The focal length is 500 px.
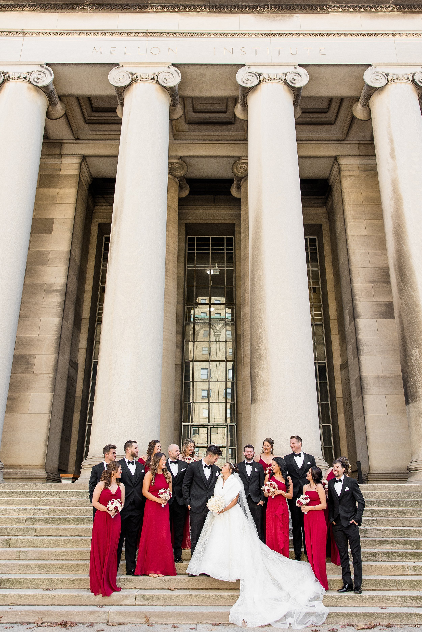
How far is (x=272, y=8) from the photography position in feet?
74.4

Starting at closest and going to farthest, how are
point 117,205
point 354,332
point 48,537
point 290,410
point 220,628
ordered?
point 220,628 → point 48,537 → point 290,410 → point 117,205 → point 354,332

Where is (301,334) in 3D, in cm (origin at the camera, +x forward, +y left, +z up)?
(1772, -321, -66)

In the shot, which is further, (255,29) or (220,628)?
(255,29)

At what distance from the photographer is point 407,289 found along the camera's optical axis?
1902 cm

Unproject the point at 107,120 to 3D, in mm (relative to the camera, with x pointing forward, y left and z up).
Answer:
(27281, 5657, 10723)

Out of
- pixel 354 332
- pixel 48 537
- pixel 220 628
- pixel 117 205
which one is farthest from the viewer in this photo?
pixel 354 332

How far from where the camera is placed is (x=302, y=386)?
16.9 metres

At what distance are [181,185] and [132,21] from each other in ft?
27.9

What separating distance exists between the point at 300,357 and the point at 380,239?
1152 cm

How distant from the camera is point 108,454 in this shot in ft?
35.6

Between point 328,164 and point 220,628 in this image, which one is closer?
point 220,628

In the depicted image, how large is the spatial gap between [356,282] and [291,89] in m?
9.64

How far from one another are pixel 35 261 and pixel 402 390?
19.2m

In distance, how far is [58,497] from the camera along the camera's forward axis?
14547 mm

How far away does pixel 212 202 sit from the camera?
106 feet

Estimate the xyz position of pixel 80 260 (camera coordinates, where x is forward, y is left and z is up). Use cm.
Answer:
(2817, 736, 316)

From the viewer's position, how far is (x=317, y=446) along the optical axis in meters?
16.5

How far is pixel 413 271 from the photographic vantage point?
1895 centimetres

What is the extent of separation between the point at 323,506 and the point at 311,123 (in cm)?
2240

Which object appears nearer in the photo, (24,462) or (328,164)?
(24,462)

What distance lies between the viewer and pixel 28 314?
2469 centimetres

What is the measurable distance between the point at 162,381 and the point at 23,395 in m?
6.47
